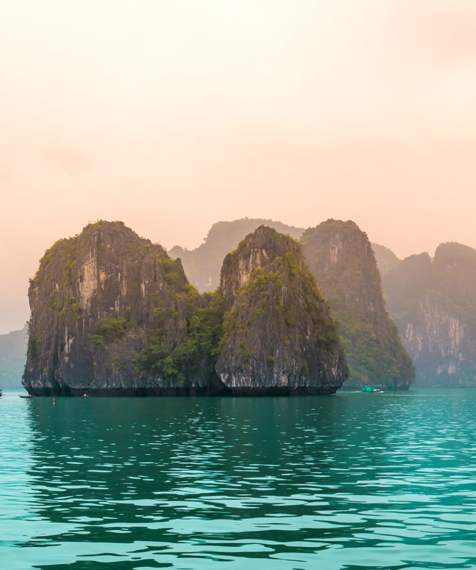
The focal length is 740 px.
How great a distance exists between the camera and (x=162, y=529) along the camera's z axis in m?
19.0

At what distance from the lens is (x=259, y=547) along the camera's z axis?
55.5 feet

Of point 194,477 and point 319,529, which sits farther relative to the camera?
point 194,477

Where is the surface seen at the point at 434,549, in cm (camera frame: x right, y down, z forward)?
(447, 603, 1681)

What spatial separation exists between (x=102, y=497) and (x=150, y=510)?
3.02 m

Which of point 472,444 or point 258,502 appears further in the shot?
point 472,444

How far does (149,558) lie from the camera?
15914 millimetres

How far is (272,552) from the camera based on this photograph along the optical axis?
16484mm

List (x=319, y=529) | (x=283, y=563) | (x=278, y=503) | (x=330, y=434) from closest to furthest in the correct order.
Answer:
1. (x=283, y=563)
2. (x=319, y=529)
3. (x=278, y=503)
4. (x=330, y=434)

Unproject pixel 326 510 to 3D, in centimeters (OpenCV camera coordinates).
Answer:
(259, 659, 2156)

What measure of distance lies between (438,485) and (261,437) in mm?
20775

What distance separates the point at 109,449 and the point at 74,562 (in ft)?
78.2

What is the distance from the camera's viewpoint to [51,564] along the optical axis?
15.7m

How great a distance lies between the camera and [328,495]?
24281 mm

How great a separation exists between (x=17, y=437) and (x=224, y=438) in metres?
14.1

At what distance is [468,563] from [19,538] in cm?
1068

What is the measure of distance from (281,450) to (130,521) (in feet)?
63.4

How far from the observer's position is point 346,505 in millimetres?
22312

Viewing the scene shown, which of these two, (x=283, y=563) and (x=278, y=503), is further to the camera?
(x=278, y=503)

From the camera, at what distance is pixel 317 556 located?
16141 millimetres

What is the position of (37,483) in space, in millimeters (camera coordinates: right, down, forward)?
(-7468, 7385, 27438)

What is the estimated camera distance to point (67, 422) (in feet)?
207

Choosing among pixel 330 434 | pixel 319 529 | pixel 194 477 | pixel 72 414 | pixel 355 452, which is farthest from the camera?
pixel 72 414
